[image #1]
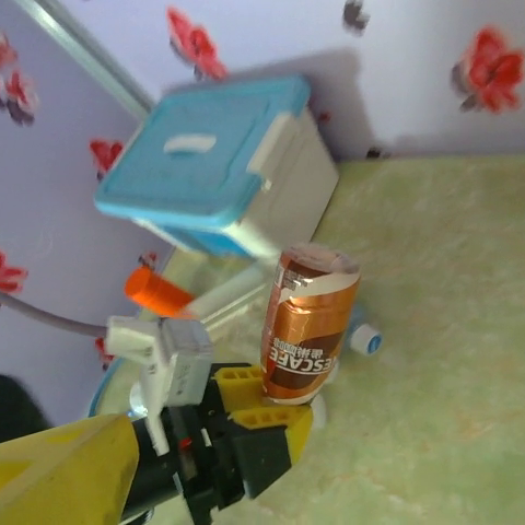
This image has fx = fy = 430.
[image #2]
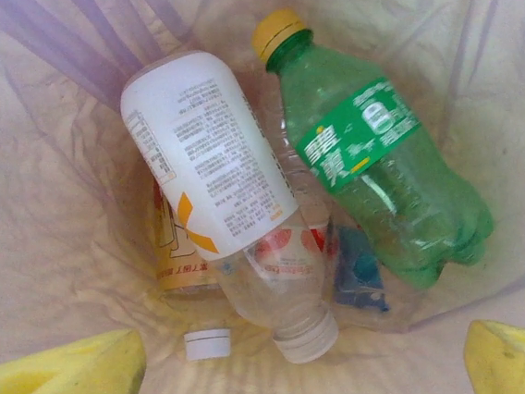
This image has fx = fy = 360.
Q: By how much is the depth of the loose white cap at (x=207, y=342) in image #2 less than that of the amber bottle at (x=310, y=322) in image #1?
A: 4.0 cm
